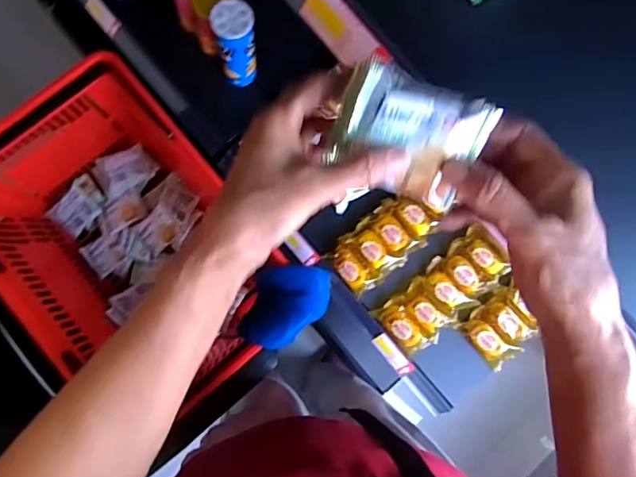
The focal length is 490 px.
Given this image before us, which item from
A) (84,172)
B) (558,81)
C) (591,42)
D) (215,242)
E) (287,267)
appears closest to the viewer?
(215,242)

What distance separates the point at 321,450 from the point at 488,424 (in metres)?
0.642

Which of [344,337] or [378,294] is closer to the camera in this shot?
[378,294]

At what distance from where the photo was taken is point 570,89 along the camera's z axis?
1.954ft

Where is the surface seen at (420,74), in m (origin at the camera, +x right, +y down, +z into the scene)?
(0.133, -0.216, 0.639)

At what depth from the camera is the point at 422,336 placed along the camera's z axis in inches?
36.94

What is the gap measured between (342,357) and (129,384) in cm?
106.6

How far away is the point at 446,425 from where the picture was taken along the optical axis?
992 millimetres

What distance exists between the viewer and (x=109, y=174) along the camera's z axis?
0.859 meters

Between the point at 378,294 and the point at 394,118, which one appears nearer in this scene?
the point at 394,118

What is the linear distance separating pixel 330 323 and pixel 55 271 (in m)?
0.711

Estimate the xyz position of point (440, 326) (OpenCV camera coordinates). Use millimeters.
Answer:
(229, 164, 948)

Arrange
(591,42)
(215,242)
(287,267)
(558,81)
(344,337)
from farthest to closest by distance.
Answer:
(344,337), (287,267), (558,81), (591,42), (215,242)

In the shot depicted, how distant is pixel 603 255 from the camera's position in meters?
0.292

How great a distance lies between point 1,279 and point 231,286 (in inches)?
20.47

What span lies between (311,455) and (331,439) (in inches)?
1.54

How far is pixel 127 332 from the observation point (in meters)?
0.293

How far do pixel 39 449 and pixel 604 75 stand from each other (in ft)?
2.082

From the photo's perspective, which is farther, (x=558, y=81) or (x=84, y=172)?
(x=84, y=172)

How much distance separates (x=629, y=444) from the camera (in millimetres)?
300

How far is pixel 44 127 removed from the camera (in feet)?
2.341

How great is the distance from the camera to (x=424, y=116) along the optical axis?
299 mm

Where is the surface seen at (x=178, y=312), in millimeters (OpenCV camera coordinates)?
(-82, 42, 287)
